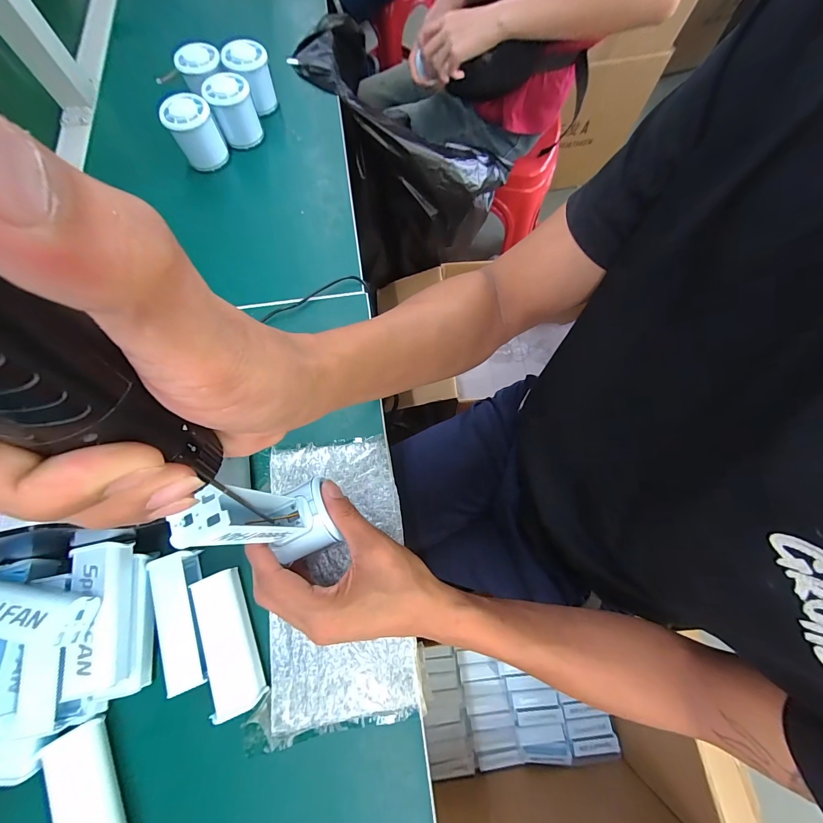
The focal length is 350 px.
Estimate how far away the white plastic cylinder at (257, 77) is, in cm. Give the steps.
Endpoints: (227, 42), (276, 110)
Real size ~ 11.3 cm
Apparent size = sqrt((276 - 227)**2 + (110 - 42)**2) = 84 px
Depth = focal length * real size / apparent size = 350 * 11.3 / 84 = 47.1 cm
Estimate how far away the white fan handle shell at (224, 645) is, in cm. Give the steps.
Endpoints: (217, 572), (242, 715)
Real size ~ 11.7 cm
Apparent size = sqrt((242 - 217)**2 + (715 - 572)**2) = 145 px
Depth = focal length * real size / apparent size = 350 * 11.7 / 145 = 28.2 cm
